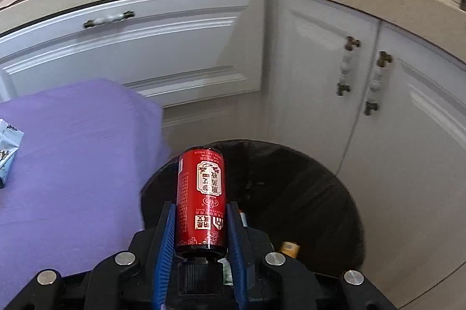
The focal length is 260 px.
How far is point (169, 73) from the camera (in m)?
0.650
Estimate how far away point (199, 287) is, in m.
0.095
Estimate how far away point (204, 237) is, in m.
0.103
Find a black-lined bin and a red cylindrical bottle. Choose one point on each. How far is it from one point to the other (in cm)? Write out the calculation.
Black-lined bin: pixel (319, 194), depth: about 31.9 cm
Red cylindrical bottle: pixel (201, 199), depth: about 11.3 cm
Gap across the image: about 16.3 cm
Depth gap = 31.9 - 11.3 = 20.6 cm
Total distance = sqrt(gap across the image^2 + depth gap^2) = sqrt(16.3^2 + 20.6^2) = 26.3 cm
